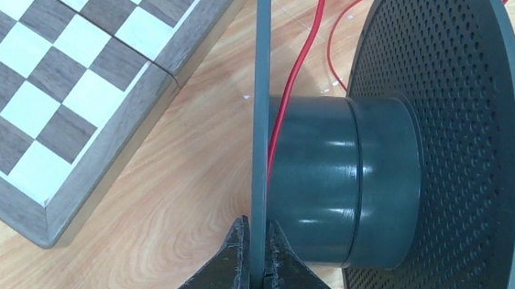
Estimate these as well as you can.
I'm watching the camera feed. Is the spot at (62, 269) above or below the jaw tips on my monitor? In the frame, the spot at (62, 269) is below the jaw tips.
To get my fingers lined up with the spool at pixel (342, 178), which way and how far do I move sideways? 3.3 centimetres right.
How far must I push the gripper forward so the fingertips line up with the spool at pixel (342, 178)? It's 1.9 centimetres.
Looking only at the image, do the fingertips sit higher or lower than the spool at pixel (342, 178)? In the image, the fingertips appear lower than the spool at pixel (342, 178).
